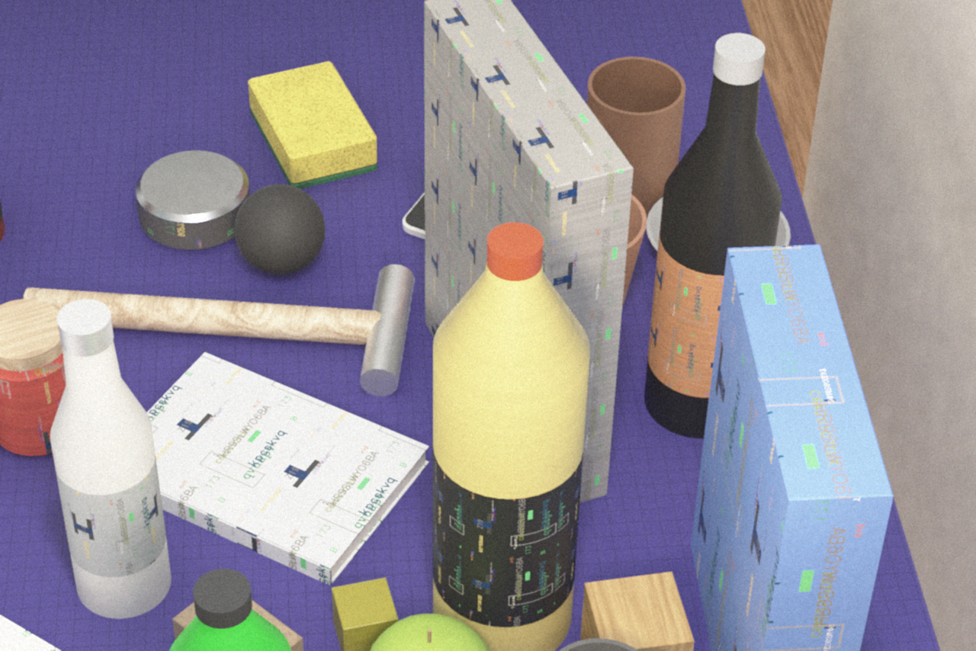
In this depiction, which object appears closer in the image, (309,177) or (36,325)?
(36,325)

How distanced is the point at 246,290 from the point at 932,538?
61.7cm

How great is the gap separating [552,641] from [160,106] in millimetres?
635

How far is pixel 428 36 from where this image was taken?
1364 mm

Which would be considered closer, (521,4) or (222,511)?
(222,511)

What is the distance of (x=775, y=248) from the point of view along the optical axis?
47.94 inches

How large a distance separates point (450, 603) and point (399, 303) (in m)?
0.295

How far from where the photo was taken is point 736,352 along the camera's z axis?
120.2 cm

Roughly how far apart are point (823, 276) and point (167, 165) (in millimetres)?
609

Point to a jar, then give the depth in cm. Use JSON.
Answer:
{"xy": [30, 375], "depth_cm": 138.7}

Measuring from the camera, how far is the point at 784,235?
5.220 feet

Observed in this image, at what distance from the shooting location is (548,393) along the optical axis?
45.74 inches

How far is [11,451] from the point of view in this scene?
4.711ft

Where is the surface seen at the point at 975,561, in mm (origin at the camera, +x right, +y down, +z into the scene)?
(379, 183, 1652)

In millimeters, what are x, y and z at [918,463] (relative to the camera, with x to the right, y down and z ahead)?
(364, 116, 1801)

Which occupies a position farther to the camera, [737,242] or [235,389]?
[235,389]

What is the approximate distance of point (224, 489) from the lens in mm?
1401

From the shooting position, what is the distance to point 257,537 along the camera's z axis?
1.372 m
